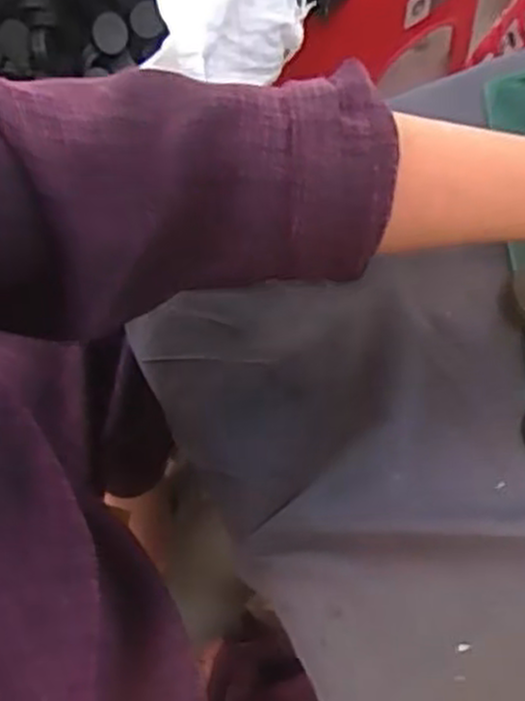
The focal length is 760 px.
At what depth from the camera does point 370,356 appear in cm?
42.3

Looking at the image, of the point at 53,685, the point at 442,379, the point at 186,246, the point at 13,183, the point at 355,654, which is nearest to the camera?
the point at 53,685

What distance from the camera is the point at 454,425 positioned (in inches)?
16.21

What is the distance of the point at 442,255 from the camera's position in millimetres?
446

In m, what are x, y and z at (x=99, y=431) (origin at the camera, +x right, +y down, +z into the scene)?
(-0.113, 0.058, 0.518)

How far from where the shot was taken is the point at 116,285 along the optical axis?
1.081 ft

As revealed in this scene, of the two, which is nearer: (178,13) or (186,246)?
(186,246)

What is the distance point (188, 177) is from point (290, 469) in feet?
0.516

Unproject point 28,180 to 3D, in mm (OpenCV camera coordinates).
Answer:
(-82, -57, 274)

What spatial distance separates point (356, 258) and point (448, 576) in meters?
0.163

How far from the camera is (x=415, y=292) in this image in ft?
1.430

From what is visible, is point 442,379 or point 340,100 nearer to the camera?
point 340,100

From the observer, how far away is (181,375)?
0.419 m

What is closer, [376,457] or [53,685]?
[53,685]

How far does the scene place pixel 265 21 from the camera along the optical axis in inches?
19.24

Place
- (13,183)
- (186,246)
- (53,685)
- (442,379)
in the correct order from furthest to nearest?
1. (442,379)
2. (186,246)
3. (13,183)
4. (53,685)

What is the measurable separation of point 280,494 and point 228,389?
0.211 ft

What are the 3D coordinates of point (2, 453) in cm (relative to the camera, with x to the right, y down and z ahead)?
(-10.1, 4.1, 28.9)

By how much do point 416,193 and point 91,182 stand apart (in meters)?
0.141

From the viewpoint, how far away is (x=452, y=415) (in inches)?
16.32

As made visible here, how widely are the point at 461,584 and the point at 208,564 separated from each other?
19.52 inches

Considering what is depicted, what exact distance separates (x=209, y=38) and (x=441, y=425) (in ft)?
0.821

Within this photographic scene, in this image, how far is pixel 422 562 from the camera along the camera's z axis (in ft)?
1.238
